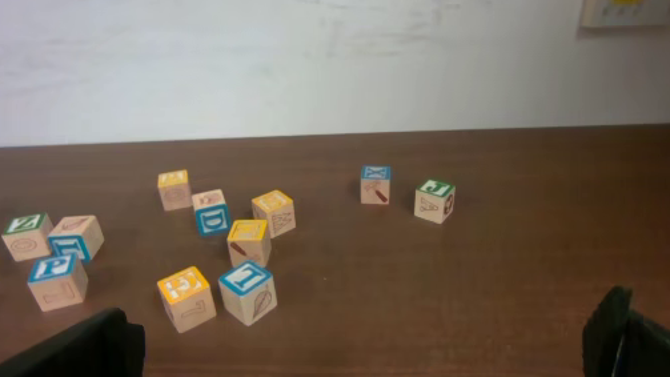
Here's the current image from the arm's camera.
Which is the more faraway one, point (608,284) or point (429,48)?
Point (429,48).
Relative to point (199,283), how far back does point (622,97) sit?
31.0 cm.
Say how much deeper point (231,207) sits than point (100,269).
8.7 cm.
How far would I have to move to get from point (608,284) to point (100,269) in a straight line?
44.4 cm.
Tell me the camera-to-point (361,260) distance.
39.5 cm.
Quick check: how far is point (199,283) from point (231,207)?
16.2 cm.
